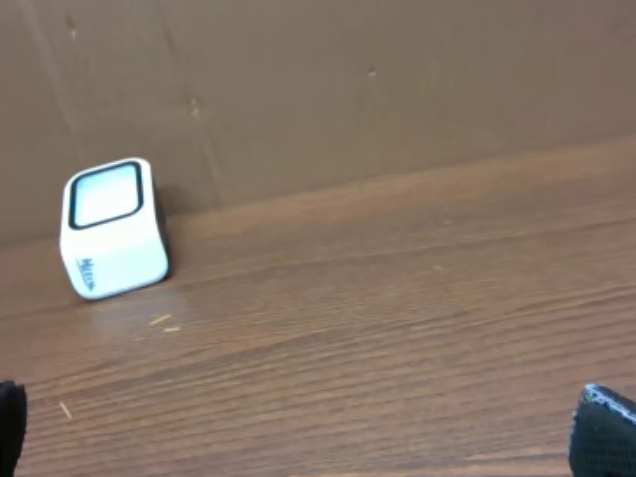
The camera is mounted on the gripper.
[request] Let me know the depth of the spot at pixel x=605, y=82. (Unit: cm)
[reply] 58.5 cm
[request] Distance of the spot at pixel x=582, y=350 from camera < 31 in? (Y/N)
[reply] Y
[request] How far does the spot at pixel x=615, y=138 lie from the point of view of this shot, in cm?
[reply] 59.8 cm
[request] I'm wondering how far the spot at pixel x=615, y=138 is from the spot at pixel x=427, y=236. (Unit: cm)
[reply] 25.5 cm
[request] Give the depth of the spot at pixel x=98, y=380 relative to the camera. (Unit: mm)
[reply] 422 mm
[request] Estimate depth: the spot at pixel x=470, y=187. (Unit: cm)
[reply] 57.1 cm
